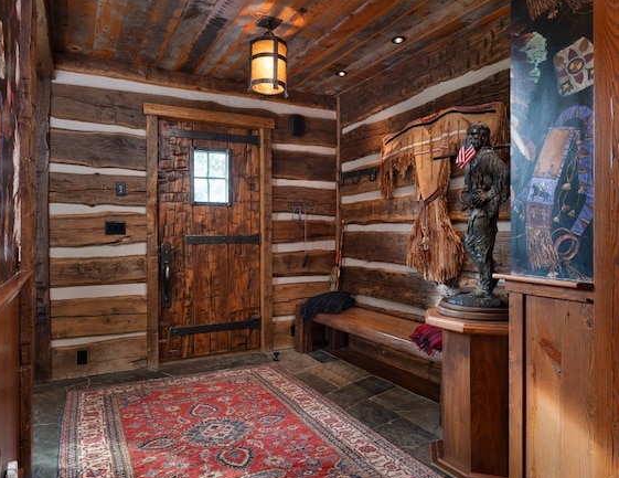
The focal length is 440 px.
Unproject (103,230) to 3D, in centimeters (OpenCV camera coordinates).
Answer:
(-182, -8, 398)

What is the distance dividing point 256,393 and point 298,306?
1.43 metres

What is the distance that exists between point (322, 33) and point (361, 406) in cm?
280

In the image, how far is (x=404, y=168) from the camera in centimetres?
383

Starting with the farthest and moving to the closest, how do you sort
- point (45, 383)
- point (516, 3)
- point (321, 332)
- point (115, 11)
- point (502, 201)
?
point (321, 332)
point (45, 383)
point (115, 11)
point (502, 201)
point (516, 3)

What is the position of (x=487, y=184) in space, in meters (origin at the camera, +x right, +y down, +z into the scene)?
(0.93, -0.28, 2.30)

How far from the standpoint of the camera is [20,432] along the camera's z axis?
2.09 meters

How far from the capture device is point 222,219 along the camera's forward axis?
448cm

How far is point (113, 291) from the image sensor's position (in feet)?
13.2

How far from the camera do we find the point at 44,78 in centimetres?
376

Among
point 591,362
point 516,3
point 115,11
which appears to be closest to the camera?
point 591,362

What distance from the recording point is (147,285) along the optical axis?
4.15m

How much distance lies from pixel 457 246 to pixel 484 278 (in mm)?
1031

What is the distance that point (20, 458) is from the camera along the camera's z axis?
2.07 m

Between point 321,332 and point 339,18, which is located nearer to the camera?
point 339,18

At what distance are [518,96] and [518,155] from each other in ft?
0.82

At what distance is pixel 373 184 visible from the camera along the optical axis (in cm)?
442

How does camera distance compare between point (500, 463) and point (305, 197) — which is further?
point (305, 197)

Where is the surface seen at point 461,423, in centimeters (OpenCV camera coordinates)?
(77, 93, 224)

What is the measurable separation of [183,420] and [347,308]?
2032mm

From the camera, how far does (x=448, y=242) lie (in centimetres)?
338

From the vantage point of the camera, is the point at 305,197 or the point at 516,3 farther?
the point at 305,197

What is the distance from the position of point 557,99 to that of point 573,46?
192mm
